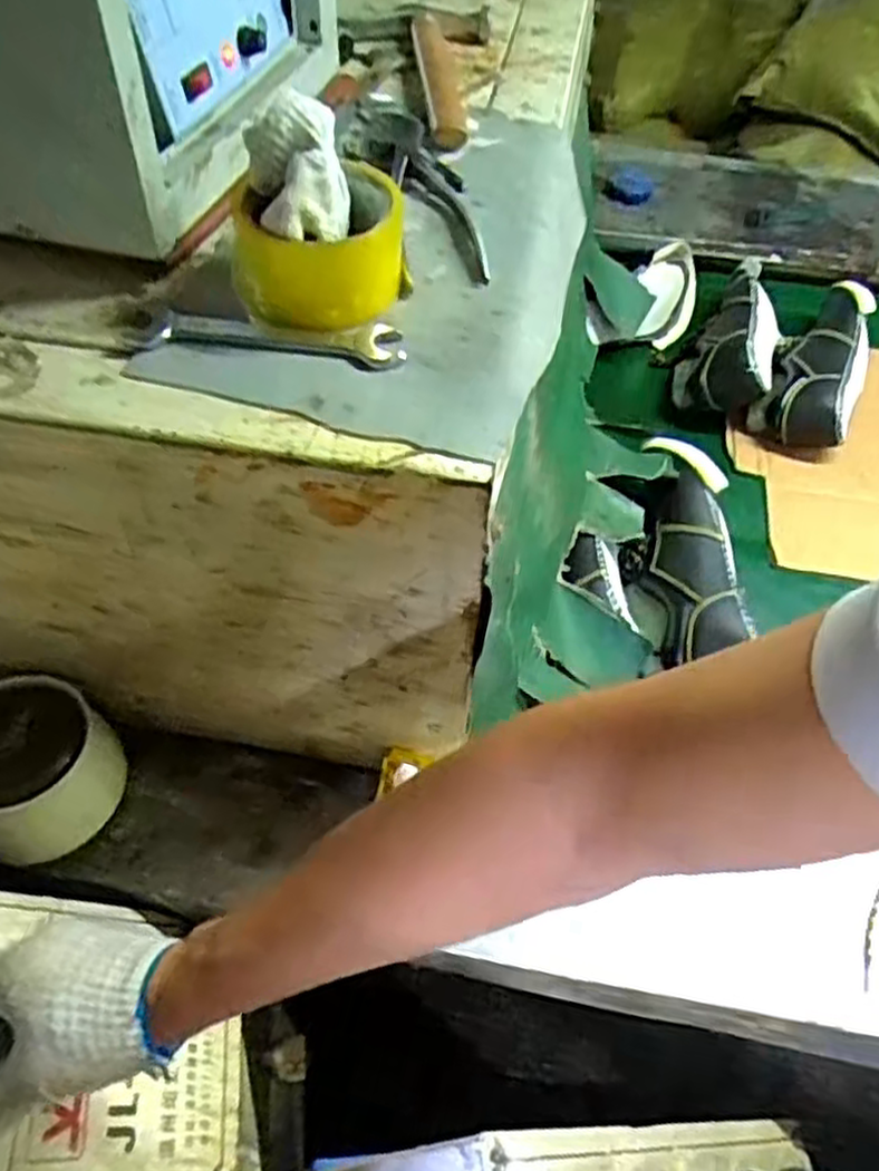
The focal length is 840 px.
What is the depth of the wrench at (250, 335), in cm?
45.8
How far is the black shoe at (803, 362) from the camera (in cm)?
100.9
